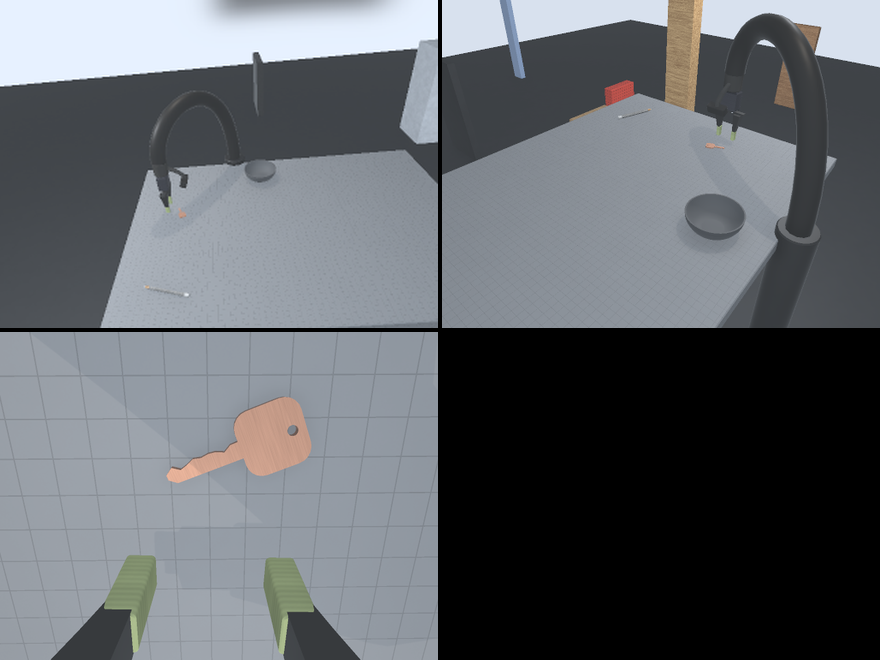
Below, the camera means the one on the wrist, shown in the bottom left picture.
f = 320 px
So how far away from us is the spot at pixel (172, 391) in this picture? (Unit: centimeters) Answer in a sentence. Answer: The camera's distance to the spot at pixel (172, 391) comes out to 11.4 cm.
What distance is the key at (258, 442) from the camera at? (Unit: centimeters) Answer in a sentence. Answer: The range from the camera to the key at (258, 442) is 11.7 cm.
Compare the spot at pixel (414, 654) with the spot at pixel (304, 473): which one is closer to the camera? Answer in a sentence. Answer: The spot at pixel (414, 654) and the spot at pixel (304, 473) differ in depth, and the closer of them is the spot at pixel (304, 473).
Tell me if the spot at pixel (277, 475) is nearer to the camera than 5 cm. Answer: no
How far is the spot at pixel (216, 542) from me, looking through this camera? (Unit: centimeters) Answer in a sentence. Answer: The spot at pixel (216, 542) is at a depth of 13.5 cm.
How far into the scene is the spot at pixel (129, 458), counting from the camera? (Unit: centimeters) Answer in a sentence. Answer: Seen from the camera, the spot at pixel (129, 458) lies at a depth of 12.3 cm.
Range to the spot at pixel (236, 446)? (Unit: centimeters) Answer in a sentence. Answer: The camera sees the spot at pixel (236, 446) at a depth of 11.8 cm.
Work out how far the spot at pixel (414, 654) is from the key at (258, 442). (Unit: centimeters) Answer in a sentence. Answer: The 3D distance between the spot at pixel (414, 654) and the key at (258, 442) comes to 13.4 cm.
